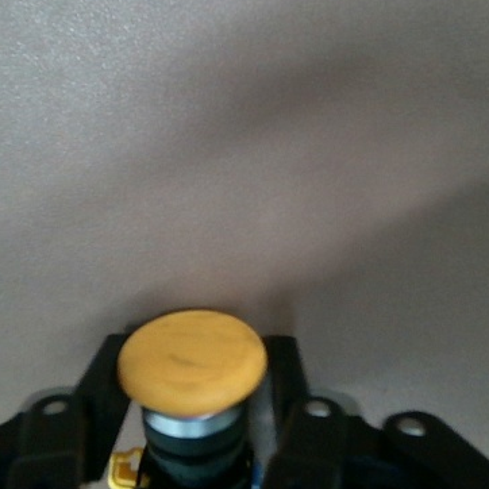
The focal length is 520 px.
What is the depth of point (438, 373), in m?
0.16
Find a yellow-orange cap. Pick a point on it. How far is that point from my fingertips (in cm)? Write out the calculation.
Where the fingertips would meet: pixel (205, 366), depth ~ 16.4 cm
Yellow-orange cap: pixel (196, 362), depth ~ 13.4 cm
Forward = object depth - fingertip depth = 13.4 - 16.4 = -3.0 cm
Right of the fingertips ~ 0.0 cm
Down from the fingertips ~ -1.2 cm
Straight-line distance = sqrt(forward**2 + right**2 + down**2) = sqrt((-3.0)**2 + 0.0**2 + (-1.2)**2) = 3.2 cm
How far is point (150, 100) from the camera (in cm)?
14.1
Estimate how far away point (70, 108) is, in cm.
14.3
